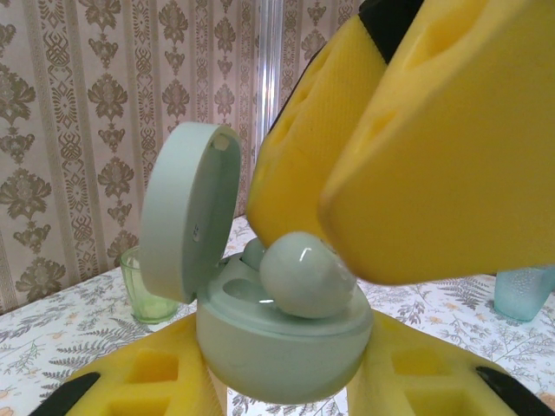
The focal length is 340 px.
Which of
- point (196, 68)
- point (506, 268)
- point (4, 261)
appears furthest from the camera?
point (196, 68)

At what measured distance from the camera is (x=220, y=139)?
0.250ft

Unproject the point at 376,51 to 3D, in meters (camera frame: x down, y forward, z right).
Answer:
(-0.040, 0.086, 0.025)

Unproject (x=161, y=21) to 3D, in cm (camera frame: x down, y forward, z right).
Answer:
(-33.6, 59.9, -21.3)

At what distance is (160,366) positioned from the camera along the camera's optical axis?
0.069m

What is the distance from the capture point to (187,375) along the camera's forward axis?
6.1cm

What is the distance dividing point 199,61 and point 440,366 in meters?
0.736

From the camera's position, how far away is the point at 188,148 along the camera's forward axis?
6.5 cm

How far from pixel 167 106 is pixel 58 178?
23.9cm

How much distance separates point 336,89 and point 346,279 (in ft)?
0.148

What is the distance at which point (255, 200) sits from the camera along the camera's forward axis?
0.233 ft

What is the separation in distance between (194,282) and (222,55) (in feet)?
2.516

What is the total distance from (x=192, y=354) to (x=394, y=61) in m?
0.065

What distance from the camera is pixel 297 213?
7.3 centimetres

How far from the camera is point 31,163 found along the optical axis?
475 millimetres

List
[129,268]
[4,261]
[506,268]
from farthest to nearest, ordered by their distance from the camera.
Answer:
1. [4,261]
2. [129,268]
3. [506,268]

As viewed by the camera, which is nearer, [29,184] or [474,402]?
[474,402]

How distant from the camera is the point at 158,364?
69 mm

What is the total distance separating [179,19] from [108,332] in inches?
21.75

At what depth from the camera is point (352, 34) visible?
0.276ft

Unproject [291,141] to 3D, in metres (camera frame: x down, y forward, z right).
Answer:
(-0.015, 0.074, 0.002)

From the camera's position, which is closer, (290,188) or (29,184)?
(290,188)
